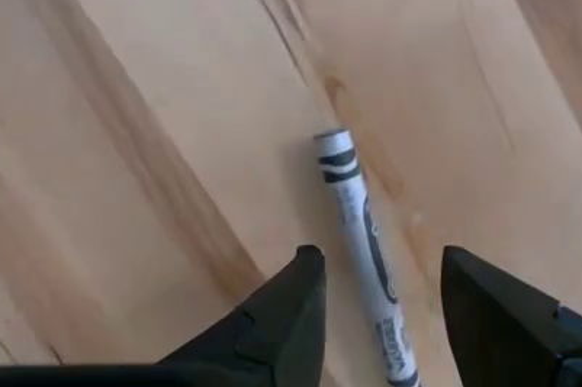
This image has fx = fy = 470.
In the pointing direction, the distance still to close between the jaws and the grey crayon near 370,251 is 0.8 centimeters.
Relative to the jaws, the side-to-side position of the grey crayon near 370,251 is 0.4 centimeters to the left.
